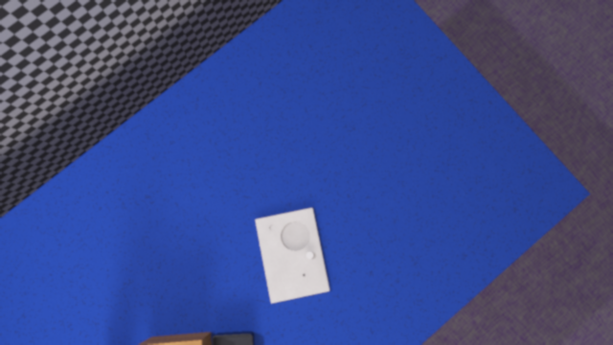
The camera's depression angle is 81°.
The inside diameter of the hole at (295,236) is 52 mm.
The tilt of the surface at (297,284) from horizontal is 0°.
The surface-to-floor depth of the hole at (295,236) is 4 mm.
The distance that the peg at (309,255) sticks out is 8 mm.
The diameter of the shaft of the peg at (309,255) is 12 mm.
